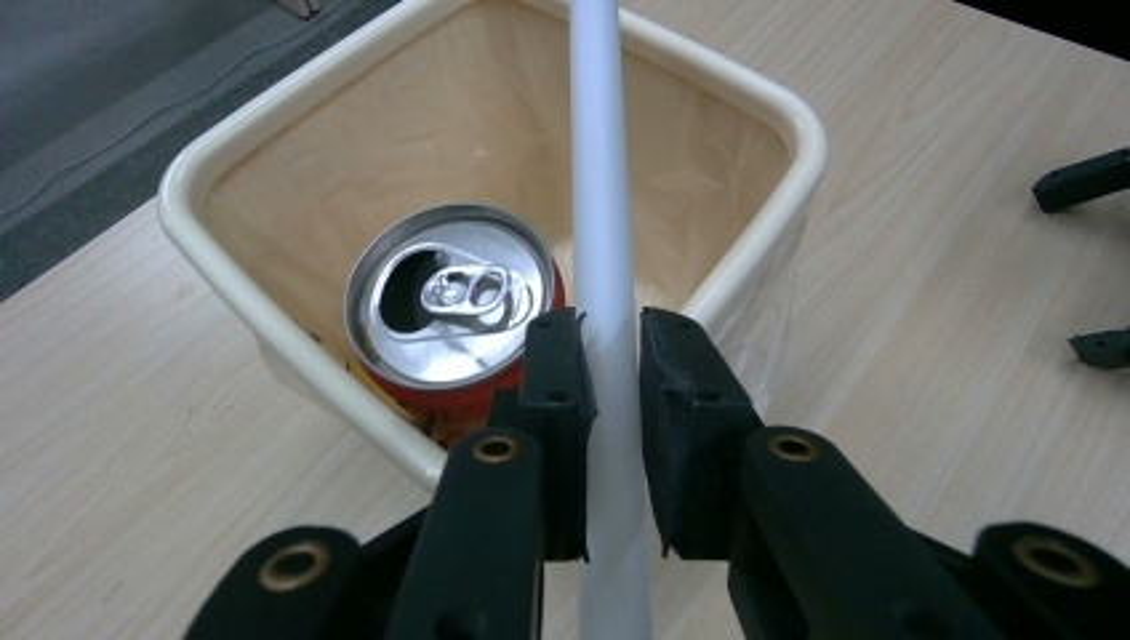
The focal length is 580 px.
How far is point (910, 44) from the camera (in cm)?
39.8
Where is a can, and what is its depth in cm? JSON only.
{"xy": [457, 276], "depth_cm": 14.8}
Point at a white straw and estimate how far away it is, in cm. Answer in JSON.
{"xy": [614, 574], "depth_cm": 9.1}
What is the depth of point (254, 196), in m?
0.198
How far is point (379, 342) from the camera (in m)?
0.143
